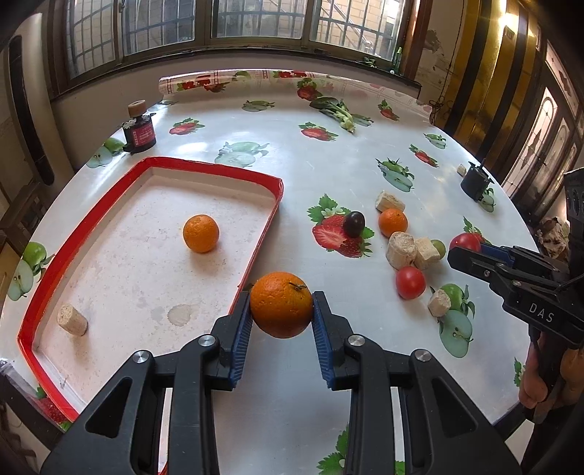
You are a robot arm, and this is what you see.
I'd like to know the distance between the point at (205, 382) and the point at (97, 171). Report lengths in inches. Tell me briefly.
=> They're about 15.6 inches apart.
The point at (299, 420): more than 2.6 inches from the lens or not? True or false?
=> true
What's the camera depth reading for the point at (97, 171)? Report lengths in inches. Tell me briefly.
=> Close to 10.9 inches.
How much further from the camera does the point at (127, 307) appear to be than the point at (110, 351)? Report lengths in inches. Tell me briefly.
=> That's about 1.1 inches.
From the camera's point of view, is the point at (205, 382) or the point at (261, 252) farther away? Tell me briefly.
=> The point at (261, 252) is more distant.
